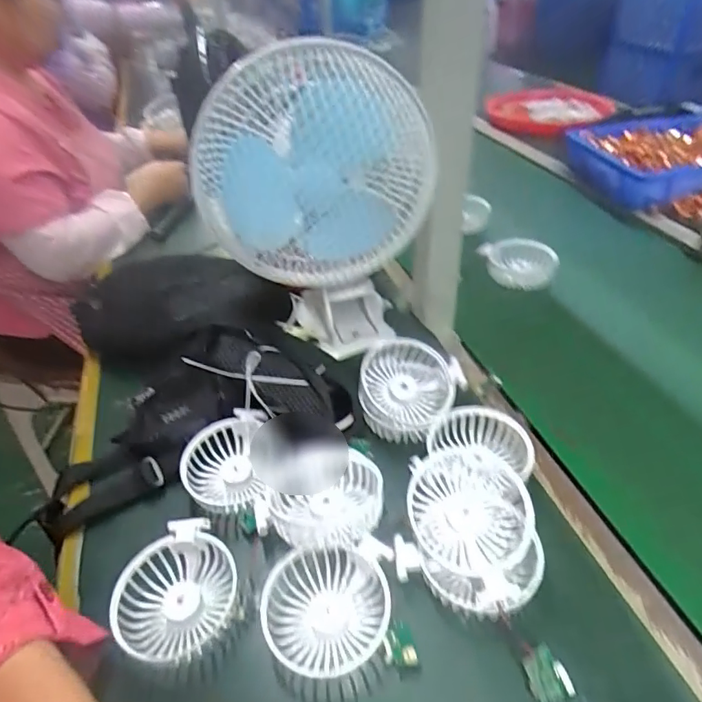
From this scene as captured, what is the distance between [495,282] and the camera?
0.666 meters

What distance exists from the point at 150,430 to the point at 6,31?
2.128ft

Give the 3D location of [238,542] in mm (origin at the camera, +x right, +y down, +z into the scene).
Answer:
(-96, 163, 423)

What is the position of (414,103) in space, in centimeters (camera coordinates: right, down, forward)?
(5.1, -20.0, 40.1)

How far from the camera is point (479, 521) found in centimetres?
38.4

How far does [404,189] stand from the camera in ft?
1.568

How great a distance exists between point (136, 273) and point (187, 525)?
374 mm

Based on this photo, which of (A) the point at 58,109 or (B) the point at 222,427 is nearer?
(B) the point at 222,427

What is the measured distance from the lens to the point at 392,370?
0.499m

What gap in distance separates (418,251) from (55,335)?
2.219 ft

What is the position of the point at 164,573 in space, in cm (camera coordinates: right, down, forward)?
(-14.6, 17.4, 38.9)

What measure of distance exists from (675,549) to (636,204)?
530 mm

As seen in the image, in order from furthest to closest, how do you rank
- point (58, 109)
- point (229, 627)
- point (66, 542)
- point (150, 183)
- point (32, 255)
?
point (150, 183) > point (58, 109) > point (32, 255) > point (66, 542) > point (229, 627)

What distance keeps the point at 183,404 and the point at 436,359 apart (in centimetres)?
25.4

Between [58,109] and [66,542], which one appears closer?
[66,542]

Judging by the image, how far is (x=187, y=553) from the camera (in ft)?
1.341

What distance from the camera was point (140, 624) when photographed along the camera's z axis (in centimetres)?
37.1

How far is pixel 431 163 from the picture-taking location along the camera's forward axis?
460 mm

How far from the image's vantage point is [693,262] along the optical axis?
684mm

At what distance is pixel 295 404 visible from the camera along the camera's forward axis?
462 mm

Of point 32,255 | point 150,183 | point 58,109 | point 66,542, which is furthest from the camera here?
point 150,183

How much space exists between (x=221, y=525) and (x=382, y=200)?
328 millimetres

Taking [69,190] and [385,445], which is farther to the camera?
[69,190]
